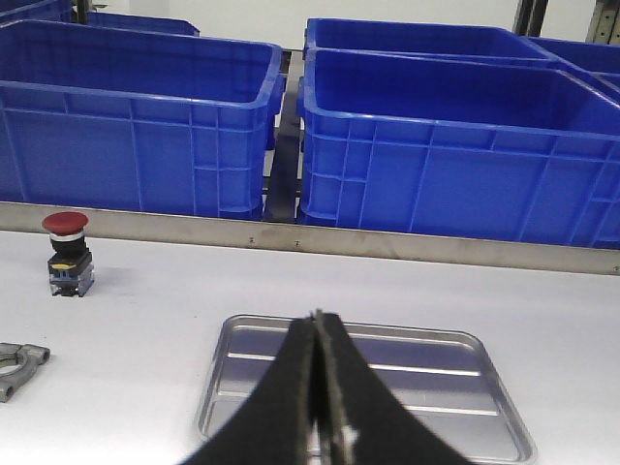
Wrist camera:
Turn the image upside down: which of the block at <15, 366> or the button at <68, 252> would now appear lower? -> the button
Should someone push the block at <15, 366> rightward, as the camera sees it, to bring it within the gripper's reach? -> yes
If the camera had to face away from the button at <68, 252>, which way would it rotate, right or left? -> right
